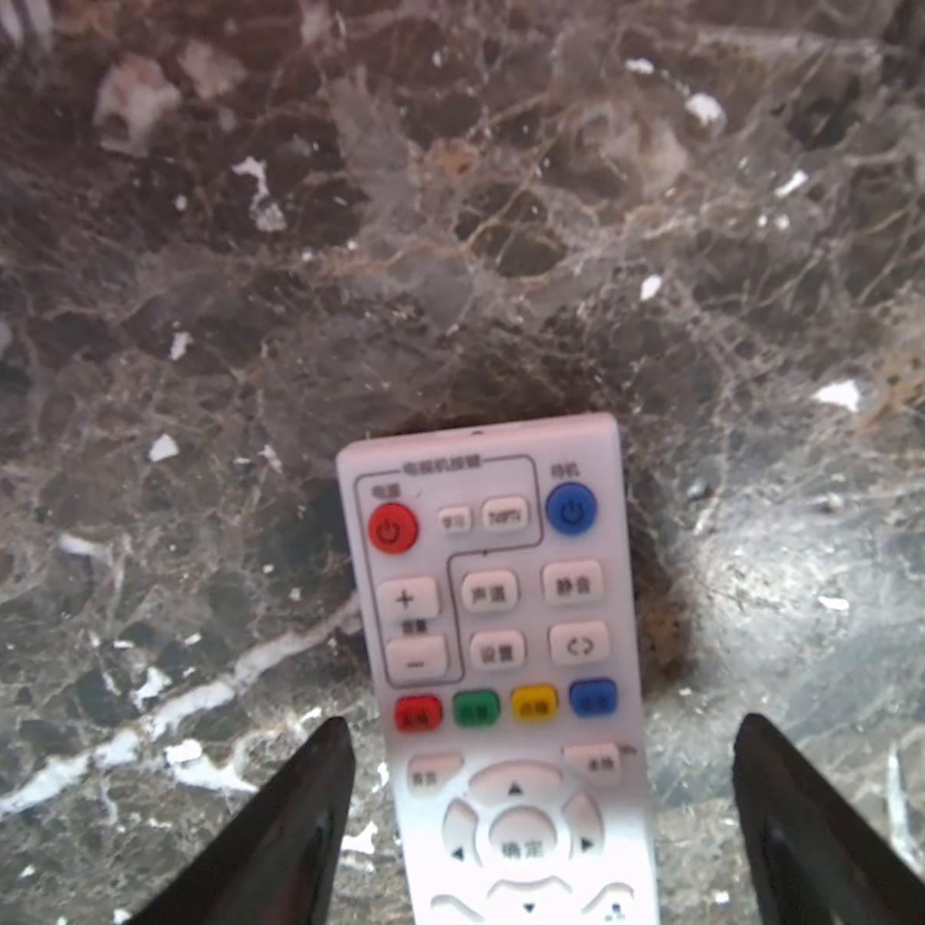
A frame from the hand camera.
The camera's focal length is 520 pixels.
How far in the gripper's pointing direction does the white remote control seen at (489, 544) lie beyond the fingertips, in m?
0.013 metres
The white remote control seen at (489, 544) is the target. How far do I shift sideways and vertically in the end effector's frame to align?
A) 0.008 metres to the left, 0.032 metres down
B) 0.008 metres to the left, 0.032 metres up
B
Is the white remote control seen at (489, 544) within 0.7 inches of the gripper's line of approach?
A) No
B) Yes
A
